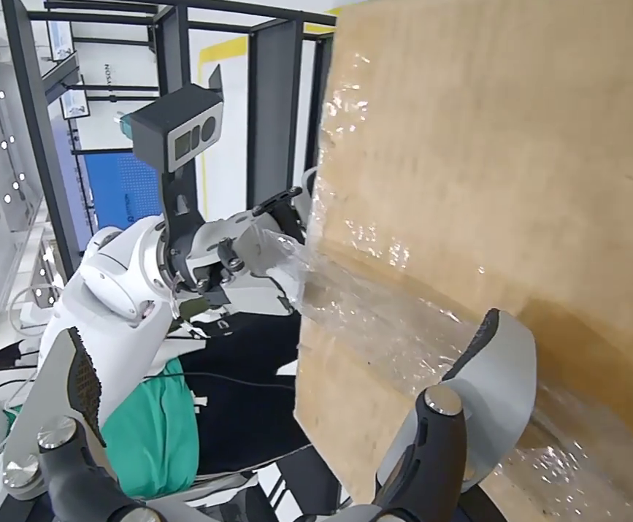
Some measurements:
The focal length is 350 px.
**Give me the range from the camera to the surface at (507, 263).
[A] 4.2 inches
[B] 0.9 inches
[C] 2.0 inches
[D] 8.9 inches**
[A] 4.2 inches

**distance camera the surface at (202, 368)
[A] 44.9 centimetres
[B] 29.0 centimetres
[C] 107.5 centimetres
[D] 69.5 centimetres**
[D] 69.5 centimetres

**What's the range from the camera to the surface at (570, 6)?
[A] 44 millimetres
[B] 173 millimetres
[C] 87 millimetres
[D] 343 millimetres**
[C] 87 millimetres

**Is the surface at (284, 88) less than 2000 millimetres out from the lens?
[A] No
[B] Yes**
[B] Yes

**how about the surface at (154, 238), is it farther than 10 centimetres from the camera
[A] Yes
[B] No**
[A] Yes

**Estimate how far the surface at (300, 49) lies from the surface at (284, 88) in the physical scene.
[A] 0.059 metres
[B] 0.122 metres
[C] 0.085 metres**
[B] 0.122 metres

